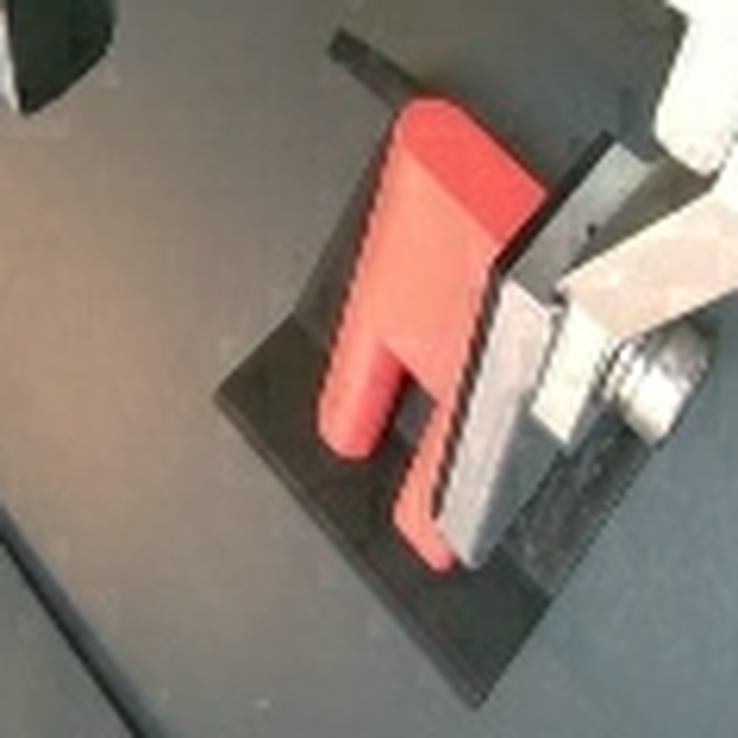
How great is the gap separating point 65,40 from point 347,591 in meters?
0.242

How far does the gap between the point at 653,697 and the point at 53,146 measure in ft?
0.935

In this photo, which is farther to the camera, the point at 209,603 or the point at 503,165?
the point at 209,603

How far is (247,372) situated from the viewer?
350 mm

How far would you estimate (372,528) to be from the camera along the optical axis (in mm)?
333

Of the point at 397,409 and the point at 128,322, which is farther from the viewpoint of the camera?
the point at 128,322

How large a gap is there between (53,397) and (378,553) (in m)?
0.169

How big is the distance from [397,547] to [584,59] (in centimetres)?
13.4

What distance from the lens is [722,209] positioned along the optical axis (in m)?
0.094

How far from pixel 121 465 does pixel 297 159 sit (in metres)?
0.122

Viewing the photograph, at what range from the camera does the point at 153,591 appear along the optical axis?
15.72 inches

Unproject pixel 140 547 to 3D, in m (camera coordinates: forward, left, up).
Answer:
(0.401, 0.096, -0.056)

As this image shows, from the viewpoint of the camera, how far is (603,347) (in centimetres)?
10.9

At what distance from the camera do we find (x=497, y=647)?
324 millimetres

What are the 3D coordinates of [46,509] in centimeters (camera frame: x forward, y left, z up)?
(41.8, 14.3, -4.7)

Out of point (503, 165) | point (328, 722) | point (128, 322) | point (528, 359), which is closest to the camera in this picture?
point (528, 359)

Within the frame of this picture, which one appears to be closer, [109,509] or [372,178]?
[372,178]

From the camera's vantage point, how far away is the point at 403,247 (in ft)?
0.925

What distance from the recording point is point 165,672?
0.398 meters

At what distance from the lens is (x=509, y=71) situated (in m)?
0.344

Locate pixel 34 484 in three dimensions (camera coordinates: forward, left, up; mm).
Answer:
(420, 150, -39)

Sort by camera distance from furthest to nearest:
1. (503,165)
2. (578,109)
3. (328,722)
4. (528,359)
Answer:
(328,722) > (578,109) > (503,165) > (528,359)

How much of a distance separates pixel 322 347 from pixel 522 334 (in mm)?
252
